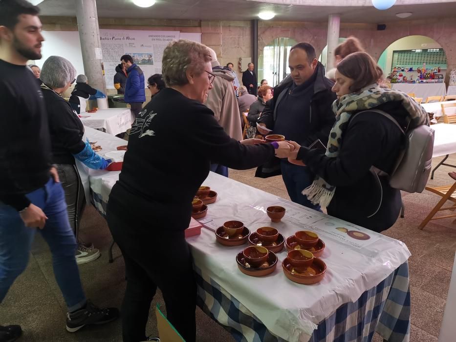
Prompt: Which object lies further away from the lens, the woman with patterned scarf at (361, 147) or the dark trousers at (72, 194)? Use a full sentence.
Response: Measured from the camera, the farther of the woman with patterned scarf at (361, 147) and the dark trousers at (72, 194) is the dark trousers.

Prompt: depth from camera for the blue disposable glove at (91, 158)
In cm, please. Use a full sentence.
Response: The camera is separated from the blue disposable glove at (91, 158) by 309.5 centimeters.

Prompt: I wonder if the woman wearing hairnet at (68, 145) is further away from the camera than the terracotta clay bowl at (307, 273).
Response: Yes.

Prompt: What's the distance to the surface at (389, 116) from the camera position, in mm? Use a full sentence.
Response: From the lens, the surface at (389, 116) is about 2265 millimeters away.

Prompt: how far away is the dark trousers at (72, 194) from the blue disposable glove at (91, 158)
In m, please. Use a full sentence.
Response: Measured point to point, the blue disposable glove at (91, 158) and the dark trousers at (72, 194) are 0.287 meters apart.

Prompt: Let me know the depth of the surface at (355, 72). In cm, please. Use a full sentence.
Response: The surface at (355, 72) has a depth from the camera of 233.7 centimeters.

